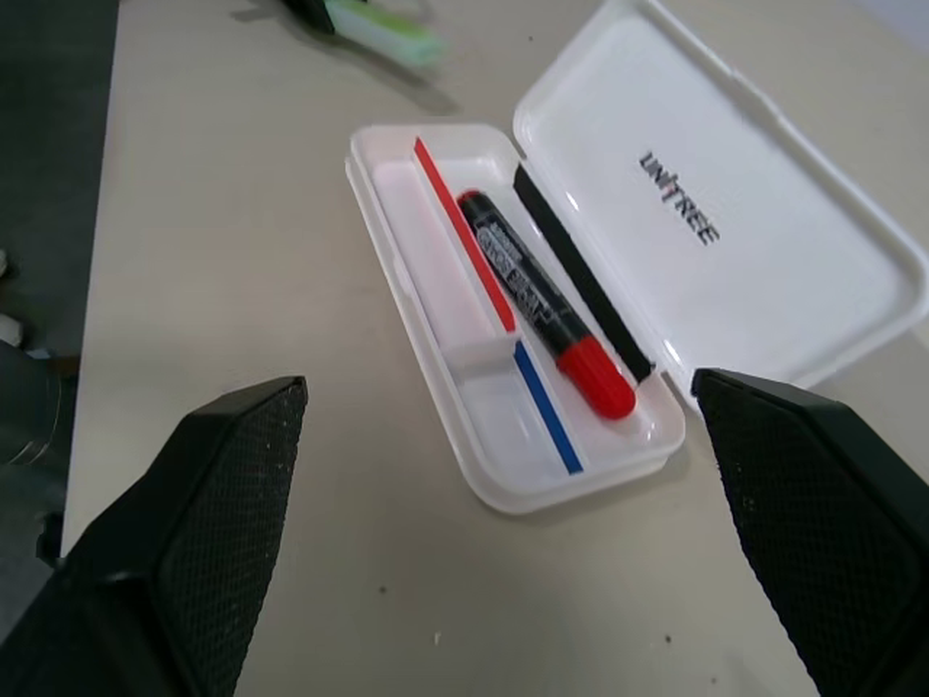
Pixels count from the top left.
A scan reads the image's pixels row by row starting from the top. Which does it reach first, the lime-green marker located at <395, 37> or the red marker located at <582, 359>? Answer: The lime-green marker
Would moving the red marker located at <582, 359> rightward in the camera view bring it horizontally closer to the lime-green marker located at <395, 37>? Answer: No
Sweeping your eyes across this photo in one direction, from which side, left or right, should you start so that the lime-green marker located at <395, 37> is seen before the red marker located at <582, 359>? Answer: Left
